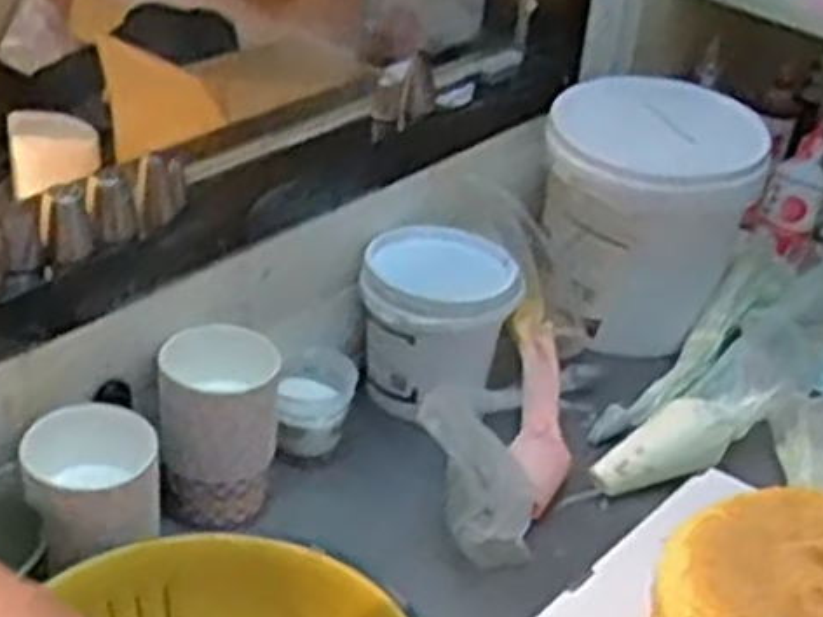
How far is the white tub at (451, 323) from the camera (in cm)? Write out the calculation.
Opposite edges: (413, 225), (413, 421)
Actual size ≈ 17.0 cm
Apparent size = 421 − 225 = 196 px
Focal length ≈ 1240 px
Depth = focal length × actual size ÷ apparent size = 1240 × 17.0 ÷ 196 = 107.6 cm
